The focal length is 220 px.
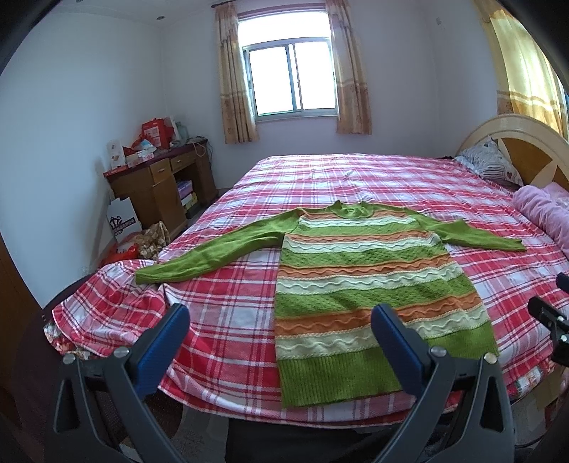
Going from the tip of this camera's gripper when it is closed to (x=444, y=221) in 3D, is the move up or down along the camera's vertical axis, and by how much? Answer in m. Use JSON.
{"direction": "up", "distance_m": 0.101}

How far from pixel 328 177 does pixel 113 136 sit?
6.727 feet

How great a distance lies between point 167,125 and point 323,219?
7.719 feet

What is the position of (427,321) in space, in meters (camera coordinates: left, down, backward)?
(-0.255, 0.134, -0.288)

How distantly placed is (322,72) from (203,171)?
1801 millimetres

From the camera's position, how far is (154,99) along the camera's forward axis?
1928 mm

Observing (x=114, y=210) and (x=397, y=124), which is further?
(x=397, y=124)

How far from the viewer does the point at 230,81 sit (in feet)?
6.167

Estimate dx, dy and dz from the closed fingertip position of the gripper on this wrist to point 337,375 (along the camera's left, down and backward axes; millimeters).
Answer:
(-88, 159, -136)

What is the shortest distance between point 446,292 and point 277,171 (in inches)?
41.83

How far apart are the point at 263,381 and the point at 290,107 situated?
2568mm

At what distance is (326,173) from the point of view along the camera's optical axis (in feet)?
3.459

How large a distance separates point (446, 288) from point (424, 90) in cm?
260.7

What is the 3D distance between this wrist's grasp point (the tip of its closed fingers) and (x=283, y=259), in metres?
0.330

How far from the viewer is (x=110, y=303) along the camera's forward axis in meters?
0.389

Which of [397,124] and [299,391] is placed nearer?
[299,391]

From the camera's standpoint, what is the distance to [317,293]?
383 millimetres

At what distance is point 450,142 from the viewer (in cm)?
180.1

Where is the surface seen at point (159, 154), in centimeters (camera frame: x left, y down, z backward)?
(102.9, -77.2, -158.5)

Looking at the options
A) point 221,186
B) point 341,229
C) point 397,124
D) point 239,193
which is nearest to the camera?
point 341,229

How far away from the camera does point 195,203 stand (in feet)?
7.541

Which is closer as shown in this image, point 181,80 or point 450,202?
point 450,202

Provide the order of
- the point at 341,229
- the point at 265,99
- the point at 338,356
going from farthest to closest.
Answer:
the point at 265,99 → the point at 341,229 → the point at 338,356

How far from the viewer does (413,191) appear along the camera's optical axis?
762mm

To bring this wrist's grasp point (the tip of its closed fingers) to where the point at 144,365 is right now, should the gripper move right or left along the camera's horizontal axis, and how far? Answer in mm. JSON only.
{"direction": "left", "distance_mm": 53}

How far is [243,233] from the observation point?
0.578 meters

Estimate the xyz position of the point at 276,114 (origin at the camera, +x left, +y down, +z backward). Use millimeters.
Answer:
(15, -1452, -2159)
